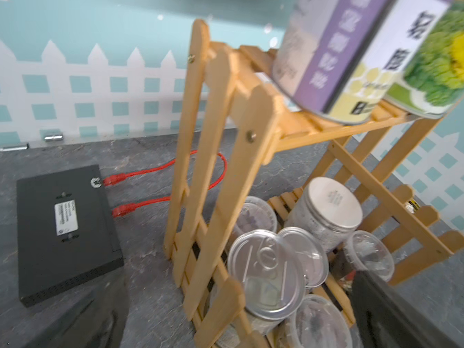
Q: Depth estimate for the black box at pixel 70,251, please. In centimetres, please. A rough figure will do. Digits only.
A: 28
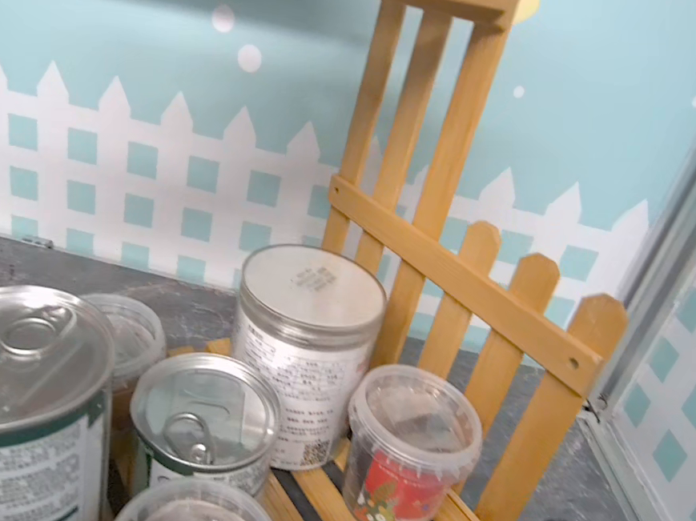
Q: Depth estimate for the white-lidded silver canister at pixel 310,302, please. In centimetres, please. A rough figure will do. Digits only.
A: 30
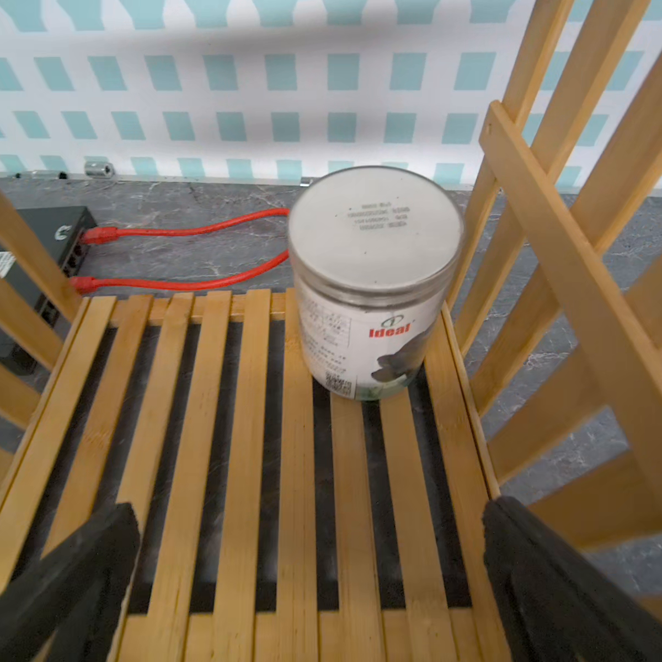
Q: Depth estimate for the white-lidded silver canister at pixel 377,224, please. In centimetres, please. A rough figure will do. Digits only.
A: 18
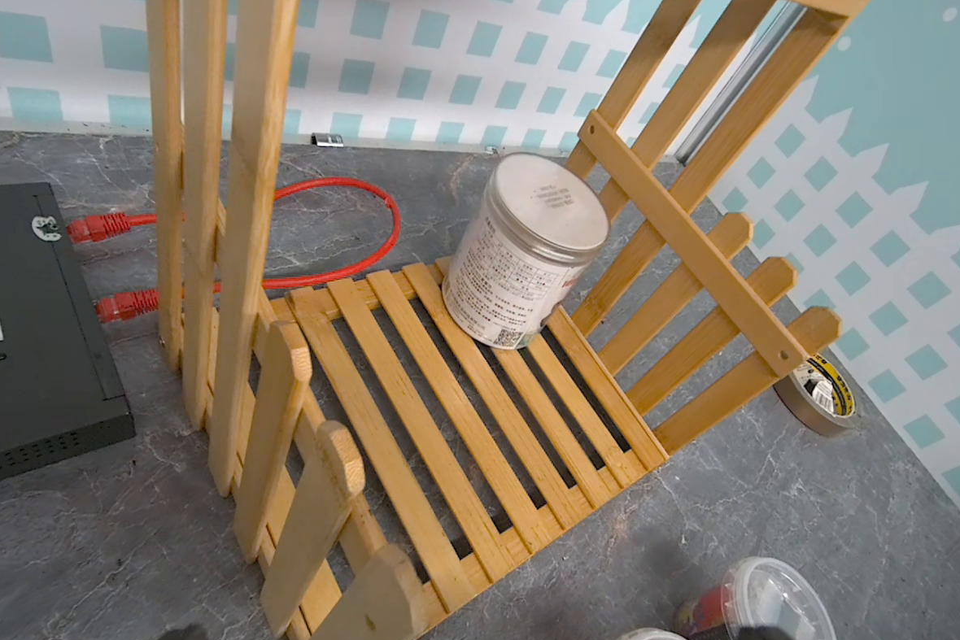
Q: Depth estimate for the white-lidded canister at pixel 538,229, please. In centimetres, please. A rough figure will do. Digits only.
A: 33
